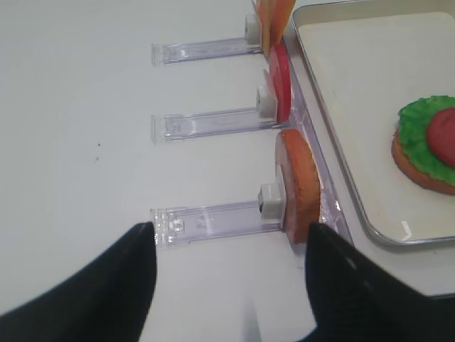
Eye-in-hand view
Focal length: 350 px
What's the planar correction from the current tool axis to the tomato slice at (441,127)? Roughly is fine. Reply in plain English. Go 218 millimetres right and 34 millimetres down.
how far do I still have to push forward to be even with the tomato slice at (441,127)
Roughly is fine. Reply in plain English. 238 millimetres from the fingertips.
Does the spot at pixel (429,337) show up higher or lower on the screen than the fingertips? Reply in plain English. The spot at pixel (429,337) is lower in the picture.
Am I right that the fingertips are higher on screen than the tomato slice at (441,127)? No.
